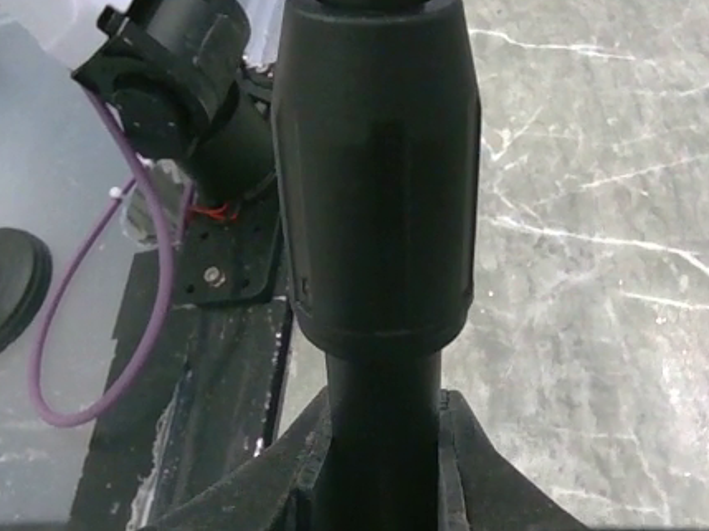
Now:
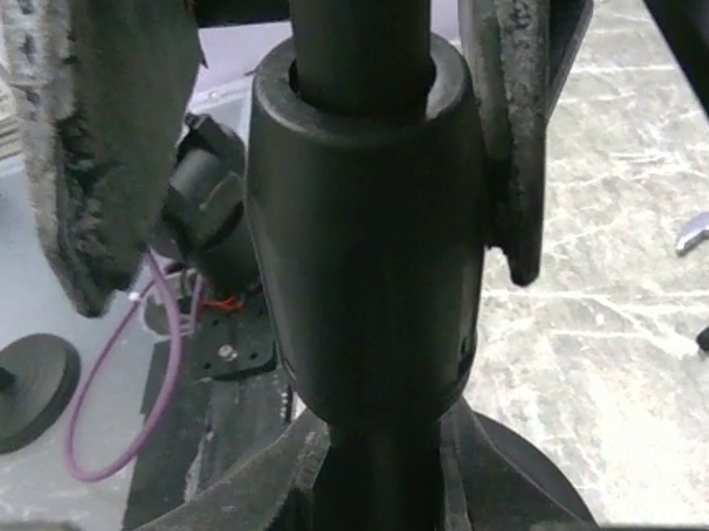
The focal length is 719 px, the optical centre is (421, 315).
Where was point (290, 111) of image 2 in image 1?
moved
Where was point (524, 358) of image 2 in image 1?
[579, 324]
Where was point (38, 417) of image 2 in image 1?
[0, 329]
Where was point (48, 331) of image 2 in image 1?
[18, 225]
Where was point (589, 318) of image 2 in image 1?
[669, 280]
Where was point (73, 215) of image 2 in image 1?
moved
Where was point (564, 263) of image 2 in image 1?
[643, 202]
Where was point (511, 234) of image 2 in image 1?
moved
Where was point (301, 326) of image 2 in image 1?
moved
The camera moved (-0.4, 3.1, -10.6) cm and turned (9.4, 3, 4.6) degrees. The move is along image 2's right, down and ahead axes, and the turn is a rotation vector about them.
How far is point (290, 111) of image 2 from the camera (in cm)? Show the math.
In image 1: it moved, so can't triangulate
Estimated depth ~ 6.1 cm
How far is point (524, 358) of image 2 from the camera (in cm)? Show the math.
In image 1: (579, 324)
Lens distortion: small
With the camera's turn undone = (579, 324) rotated by (-9.4, -3, -4.6) degrees = (547, 431)
Disparity in y = 431 - 358 = 73 px
Pixels from centre = 431 - 315 = 116 px
Depth = (focal length * move down - pixels from centre * move ahead) / disparity = (719 * 3.1 - 116 * (-10.6)) / 73 = (2228.9 - (-1229.6)) / 73 = 3458.5 / 73 = 47.4 cm
